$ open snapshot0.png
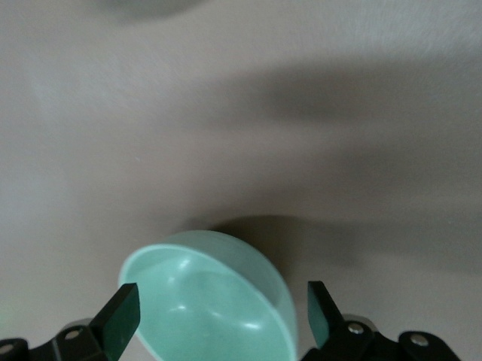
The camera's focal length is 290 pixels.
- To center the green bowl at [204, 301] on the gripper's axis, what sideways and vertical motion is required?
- 2.2 centimeters to the left; 5.6 centimeters down.
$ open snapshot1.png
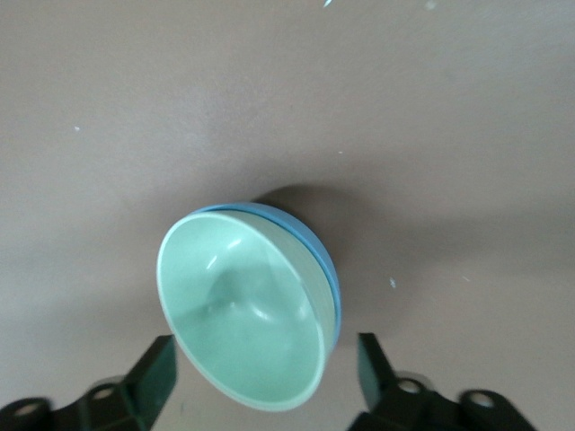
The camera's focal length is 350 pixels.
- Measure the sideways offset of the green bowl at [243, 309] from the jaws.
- 2.5 centimeters to the left.
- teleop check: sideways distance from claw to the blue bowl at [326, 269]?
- 3.4 centimeters to the right.
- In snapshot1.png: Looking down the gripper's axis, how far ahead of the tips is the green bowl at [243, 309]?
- 11.6 centimeters.
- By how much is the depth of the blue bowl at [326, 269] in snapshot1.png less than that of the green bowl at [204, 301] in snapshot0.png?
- 4.2 centimeters.
